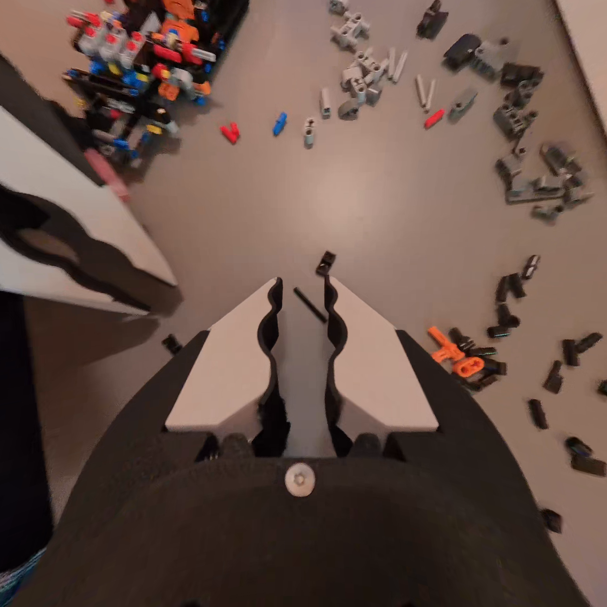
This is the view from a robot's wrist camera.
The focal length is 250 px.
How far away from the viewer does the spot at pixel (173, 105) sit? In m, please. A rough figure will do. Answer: 0.21 m
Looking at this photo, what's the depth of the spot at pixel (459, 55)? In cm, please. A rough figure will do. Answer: 18 cm
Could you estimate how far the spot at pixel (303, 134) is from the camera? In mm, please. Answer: 194 mm
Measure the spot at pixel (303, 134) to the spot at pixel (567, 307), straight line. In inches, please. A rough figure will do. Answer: 8 in
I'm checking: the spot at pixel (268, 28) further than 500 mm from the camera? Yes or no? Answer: No
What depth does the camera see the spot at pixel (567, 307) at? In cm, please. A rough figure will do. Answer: 16 cm
